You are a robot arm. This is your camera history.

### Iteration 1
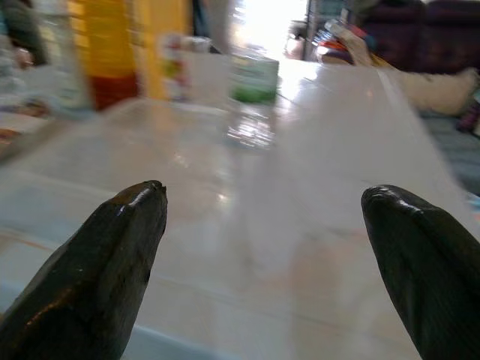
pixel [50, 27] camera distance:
36 cm
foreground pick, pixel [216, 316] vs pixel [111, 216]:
Pixel [111, 216]
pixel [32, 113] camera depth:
33 cm

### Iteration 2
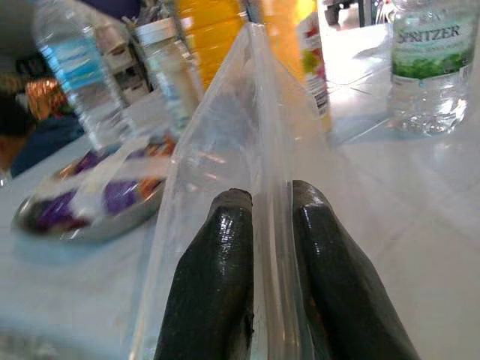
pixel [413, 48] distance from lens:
23 cm
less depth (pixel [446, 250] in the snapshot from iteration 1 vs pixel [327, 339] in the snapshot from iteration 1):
Pixel [446, 250] in the snapshot from iteration 1
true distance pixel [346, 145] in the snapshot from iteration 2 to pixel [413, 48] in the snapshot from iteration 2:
9 cm
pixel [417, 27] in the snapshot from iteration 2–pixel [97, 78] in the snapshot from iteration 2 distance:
37 cm
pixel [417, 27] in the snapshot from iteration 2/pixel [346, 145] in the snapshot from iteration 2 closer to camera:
Pixel [417, 27] in the snapshot from iteration 2
